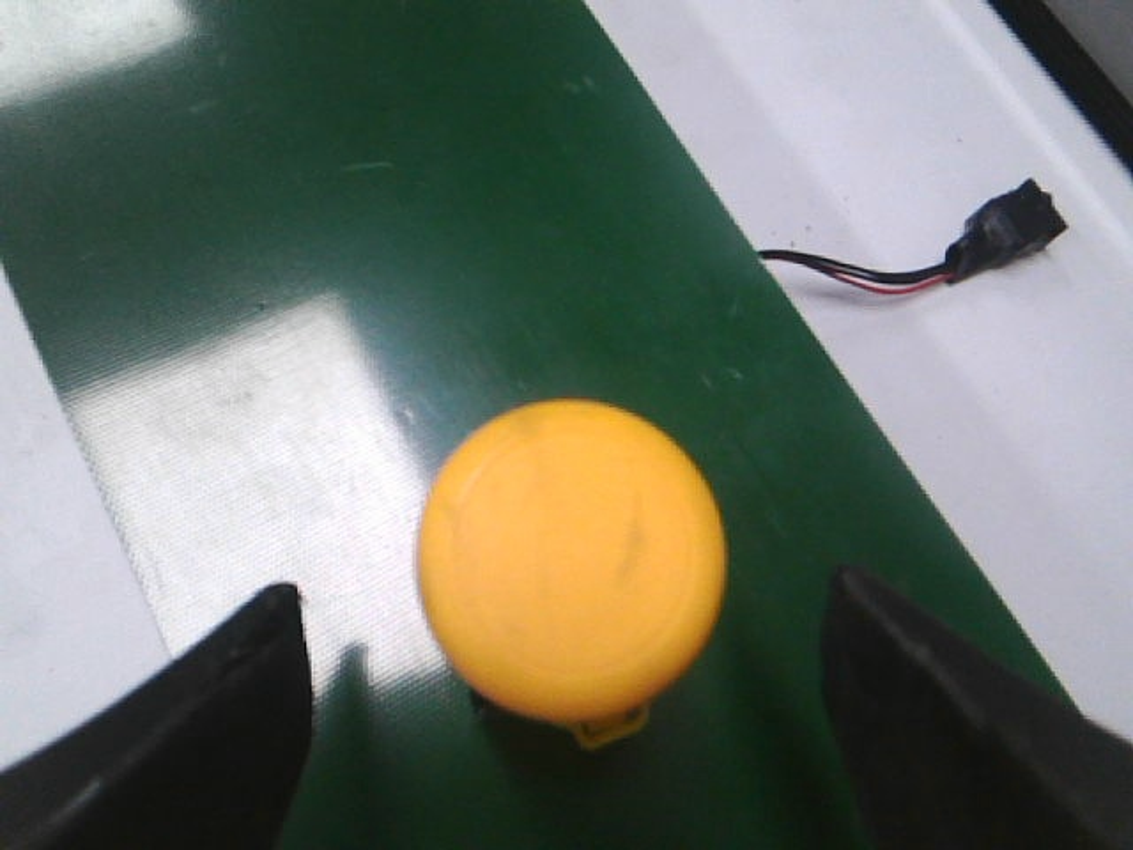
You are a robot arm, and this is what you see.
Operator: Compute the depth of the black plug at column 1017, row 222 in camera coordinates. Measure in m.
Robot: 0.281 metres
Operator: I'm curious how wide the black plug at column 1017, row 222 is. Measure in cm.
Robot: 2.0 centimetres
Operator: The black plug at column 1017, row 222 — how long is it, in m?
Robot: 0.040 metres
